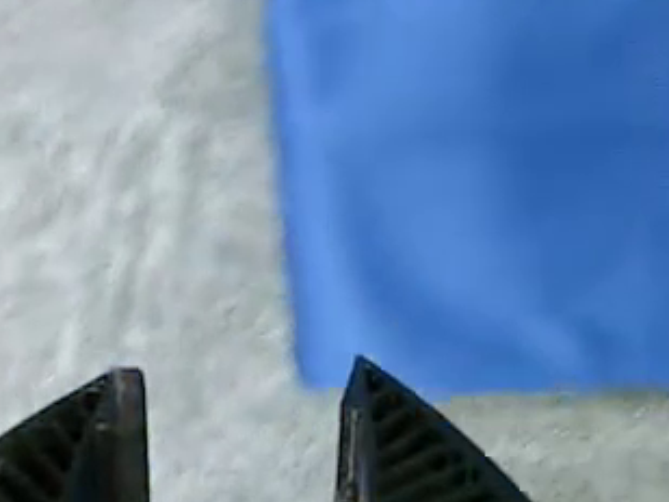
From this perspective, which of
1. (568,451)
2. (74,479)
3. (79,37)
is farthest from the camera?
(568,451)

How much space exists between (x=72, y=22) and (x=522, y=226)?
0.367ft

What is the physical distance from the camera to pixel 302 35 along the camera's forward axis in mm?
217

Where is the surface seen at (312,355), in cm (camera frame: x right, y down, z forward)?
(-0.5, 2.5, 23.2)

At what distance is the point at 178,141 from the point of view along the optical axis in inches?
8.85

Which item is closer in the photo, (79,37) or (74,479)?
(74,479)

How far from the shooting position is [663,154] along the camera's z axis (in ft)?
0.777

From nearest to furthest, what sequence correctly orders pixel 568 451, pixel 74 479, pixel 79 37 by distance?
pixel 74 479 → pixel 79 37 → pixel 568 451

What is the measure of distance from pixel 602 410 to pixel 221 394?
94mm

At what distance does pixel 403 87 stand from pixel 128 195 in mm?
67

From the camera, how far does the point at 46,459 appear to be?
10.9 cm

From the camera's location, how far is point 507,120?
22.7cm

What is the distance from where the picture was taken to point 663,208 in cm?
24.0

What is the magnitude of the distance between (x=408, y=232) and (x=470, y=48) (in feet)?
0.140

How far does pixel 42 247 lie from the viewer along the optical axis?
22.7 cm

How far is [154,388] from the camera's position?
0.783 ft

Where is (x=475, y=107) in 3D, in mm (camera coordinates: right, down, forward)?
(31, -32, 226)

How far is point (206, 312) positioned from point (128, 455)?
0.383 ft

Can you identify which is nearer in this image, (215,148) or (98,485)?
(98,485)

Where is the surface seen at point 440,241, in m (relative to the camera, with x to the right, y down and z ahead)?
(0.024, -0.002, 0.229)

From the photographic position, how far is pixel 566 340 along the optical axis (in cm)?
24.0

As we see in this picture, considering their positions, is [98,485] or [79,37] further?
[79,37]

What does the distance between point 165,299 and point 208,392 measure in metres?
0.026
